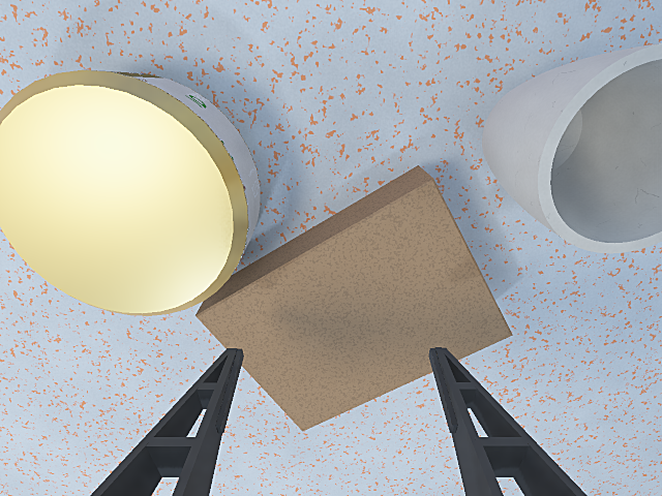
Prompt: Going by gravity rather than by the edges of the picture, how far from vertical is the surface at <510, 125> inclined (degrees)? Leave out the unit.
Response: 6

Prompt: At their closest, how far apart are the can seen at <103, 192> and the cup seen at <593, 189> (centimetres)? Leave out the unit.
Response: 8.4

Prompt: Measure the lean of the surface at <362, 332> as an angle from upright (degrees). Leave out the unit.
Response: 90

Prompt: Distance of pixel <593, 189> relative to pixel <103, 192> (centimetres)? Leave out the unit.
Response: 16.6

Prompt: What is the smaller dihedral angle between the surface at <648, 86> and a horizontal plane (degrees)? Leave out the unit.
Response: 84

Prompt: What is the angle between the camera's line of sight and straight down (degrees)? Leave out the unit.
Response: 24

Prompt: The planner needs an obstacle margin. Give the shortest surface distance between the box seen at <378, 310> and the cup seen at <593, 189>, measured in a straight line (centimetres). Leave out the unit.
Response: 1.9

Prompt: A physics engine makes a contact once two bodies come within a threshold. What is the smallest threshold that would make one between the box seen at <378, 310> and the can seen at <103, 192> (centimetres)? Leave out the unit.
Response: 0.6

